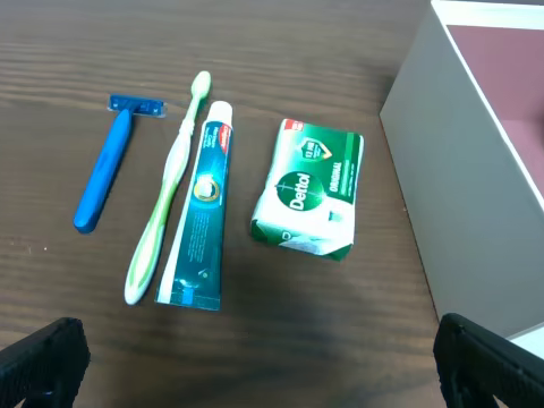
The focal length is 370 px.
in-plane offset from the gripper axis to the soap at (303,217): Right 29 millimetres / down 23 millimetres.
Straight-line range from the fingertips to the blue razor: 227 millimetres.
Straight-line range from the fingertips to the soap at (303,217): 115 millimetres.
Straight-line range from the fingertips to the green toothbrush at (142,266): 122 millimetres.
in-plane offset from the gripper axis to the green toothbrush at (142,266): Left 60 millimetres / down 47 millimetres.
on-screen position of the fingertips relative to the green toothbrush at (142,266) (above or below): Below.
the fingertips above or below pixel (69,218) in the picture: Below.
